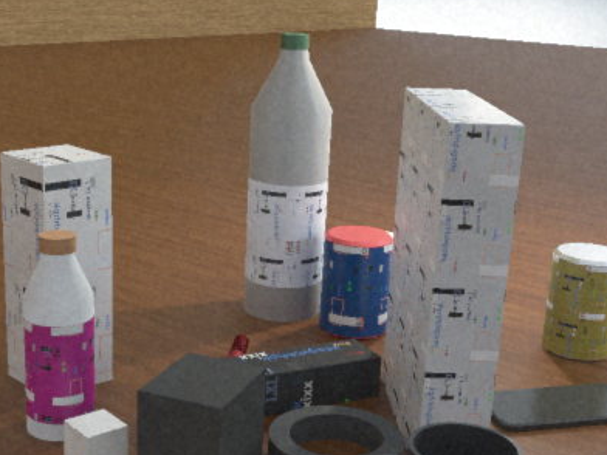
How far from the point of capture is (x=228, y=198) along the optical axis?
1665mm

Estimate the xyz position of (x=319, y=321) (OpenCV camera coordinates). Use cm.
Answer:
(1.8, 10.3, 109.1)

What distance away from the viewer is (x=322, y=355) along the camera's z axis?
3.012 feet

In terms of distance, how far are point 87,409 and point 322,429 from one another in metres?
0.198

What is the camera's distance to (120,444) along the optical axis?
766 millimetres

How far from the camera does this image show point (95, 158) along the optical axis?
2.849 feet

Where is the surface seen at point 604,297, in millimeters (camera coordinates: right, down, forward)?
(304, 72, 1023)

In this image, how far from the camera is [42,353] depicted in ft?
2.596

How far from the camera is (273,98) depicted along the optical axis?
3.480 feet

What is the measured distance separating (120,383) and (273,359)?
0.493 feet

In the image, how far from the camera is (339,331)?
41.90 inches

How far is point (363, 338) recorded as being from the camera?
106.4cm

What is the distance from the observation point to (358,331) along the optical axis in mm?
1061

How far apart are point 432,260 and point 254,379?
16.2 cm

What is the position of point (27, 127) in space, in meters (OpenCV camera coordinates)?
(-0.621, -0.225, 2.229)
